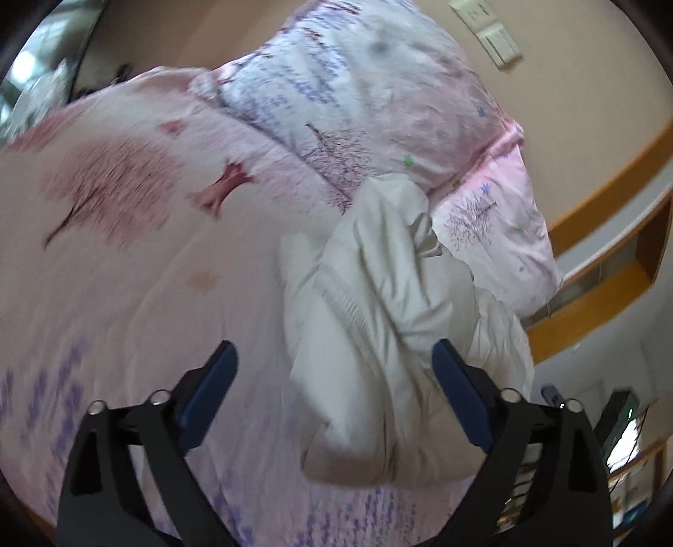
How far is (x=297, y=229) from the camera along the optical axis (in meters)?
0.274

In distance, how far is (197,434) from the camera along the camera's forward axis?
0.064m

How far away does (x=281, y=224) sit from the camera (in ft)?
0.853

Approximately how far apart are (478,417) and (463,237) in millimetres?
502

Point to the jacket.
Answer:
(379,337)

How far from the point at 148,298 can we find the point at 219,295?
0.054 metres

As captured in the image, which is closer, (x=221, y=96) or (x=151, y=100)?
(x=151, y=100)

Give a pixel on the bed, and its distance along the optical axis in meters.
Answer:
(126, 295), 0.120 meters

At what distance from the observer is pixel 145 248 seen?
0.142 metres

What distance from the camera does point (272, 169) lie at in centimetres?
30.0

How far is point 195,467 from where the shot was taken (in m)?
0.098

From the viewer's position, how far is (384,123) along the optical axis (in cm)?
34.3

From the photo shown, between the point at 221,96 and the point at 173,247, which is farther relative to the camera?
the point at 221,96

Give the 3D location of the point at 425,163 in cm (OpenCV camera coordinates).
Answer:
(15.8, -19.5, 40.4)

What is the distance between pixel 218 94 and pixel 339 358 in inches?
15.07

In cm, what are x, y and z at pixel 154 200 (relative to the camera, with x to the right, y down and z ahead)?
(-14.3, -5.8, 16.2)

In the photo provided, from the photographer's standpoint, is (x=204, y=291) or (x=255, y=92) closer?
(x=204, y=291)

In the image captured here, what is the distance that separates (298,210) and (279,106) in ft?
0.542

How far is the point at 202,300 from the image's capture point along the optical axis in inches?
6.26
